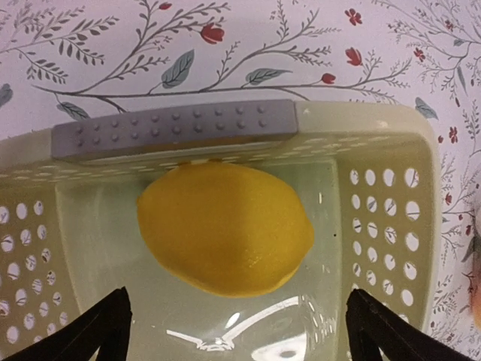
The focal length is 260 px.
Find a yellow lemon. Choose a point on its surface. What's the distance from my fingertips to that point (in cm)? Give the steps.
Where the fingertips would meet: at (238, 306), depth ≈ 9.4 cm
Yellow lemon: at (226, 226), depth ≈ 10.1 cm
Forward = object depth - fingertip depth = 10.1 - 9.4 = 0.7 cm
Right of the fingertips ≈ -0.5 cm
Down from the fingertips ≈ -3.2 cm
Straight-line distance = √(forward² + right² + down²) = √(0.7² + (-0.5)² + (-3.2)²) = 3.3 cm
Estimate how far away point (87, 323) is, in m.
0.063
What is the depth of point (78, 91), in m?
0.144
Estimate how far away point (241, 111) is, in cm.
7.4
